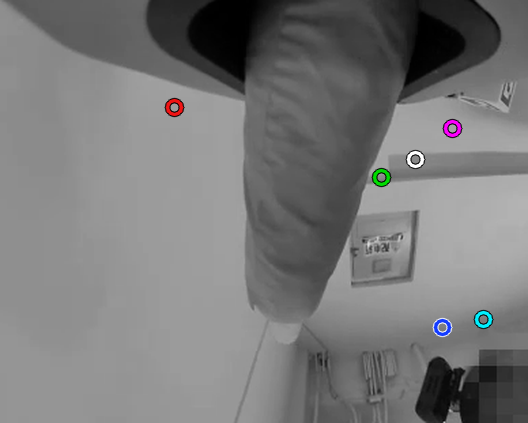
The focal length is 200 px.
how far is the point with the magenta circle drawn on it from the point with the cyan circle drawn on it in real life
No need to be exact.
184cm

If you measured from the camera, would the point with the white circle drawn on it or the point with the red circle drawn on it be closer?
the point with the red circle drawn on it

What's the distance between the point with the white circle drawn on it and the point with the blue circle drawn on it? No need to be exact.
155cm

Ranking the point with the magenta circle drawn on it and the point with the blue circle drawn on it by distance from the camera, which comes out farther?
the point with the blue circle drawn on it

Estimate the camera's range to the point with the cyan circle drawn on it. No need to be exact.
110cm

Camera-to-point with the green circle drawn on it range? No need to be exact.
111cm

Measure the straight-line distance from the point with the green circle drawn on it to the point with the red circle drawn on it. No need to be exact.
112cm

